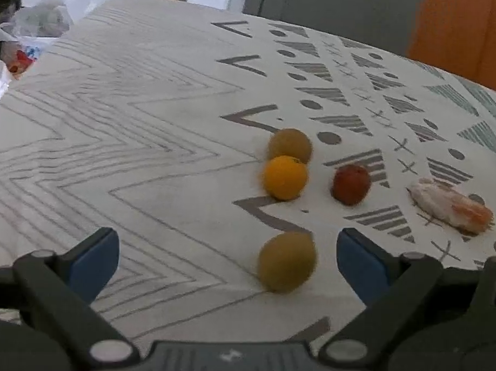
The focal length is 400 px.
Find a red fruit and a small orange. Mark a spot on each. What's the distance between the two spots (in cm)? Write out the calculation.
Red fruit: at (352, 183), depth: about 23.4 cm
Small orange: at (284, 176), depth: about 22.0 cm
Offset across the image: about 4.4 cm
Depth offset = 23.4 - 22.0 = 1.4 cm
Distance = sqrt(offset across the image^2 + depth offset^2) = sqrt(4.4^2 + 1.4^2) = 4.6 cm
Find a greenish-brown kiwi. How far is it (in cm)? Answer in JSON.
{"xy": [286, 259], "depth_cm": 17.1}
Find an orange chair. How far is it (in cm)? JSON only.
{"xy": [488, 34], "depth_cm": 74.0}
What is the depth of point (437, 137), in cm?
32.8
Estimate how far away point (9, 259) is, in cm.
15.1
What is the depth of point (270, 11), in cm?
166.5
